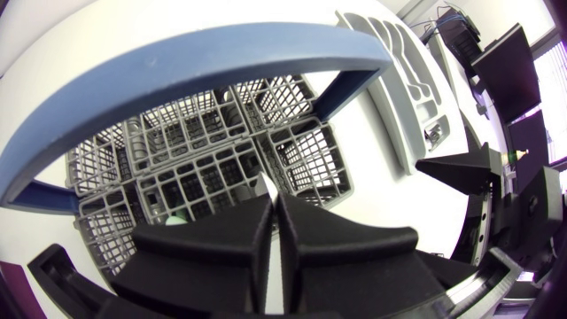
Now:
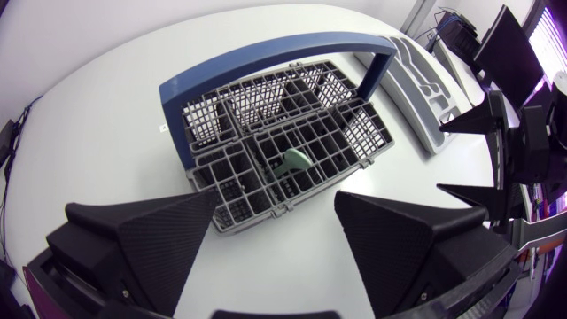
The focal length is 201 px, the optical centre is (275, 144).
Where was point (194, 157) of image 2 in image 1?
[78, 202]
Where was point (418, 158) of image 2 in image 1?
[389, 175]
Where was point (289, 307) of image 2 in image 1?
out of view
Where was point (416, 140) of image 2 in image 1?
[391, 152]
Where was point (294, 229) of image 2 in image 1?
hidden
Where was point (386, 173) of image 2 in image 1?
hidden
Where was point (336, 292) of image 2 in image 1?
out of view
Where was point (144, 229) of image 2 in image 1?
on the gripper
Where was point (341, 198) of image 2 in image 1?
on the gripper
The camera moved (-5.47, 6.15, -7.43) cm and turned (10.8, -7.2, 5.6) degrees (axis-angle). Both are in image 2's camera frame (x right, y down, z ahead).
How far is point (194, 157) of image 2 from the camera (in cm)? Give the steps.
In image 1: (78, 202)
Lens distortion: too large to triangulate
Depth by eye ≈ 16.7 cm
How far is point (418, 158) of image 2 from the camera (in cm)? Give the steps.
In image 1: (389, 175)
Lens distortion: too large to triangulate
Depth by eye ≈ 35.3 cm
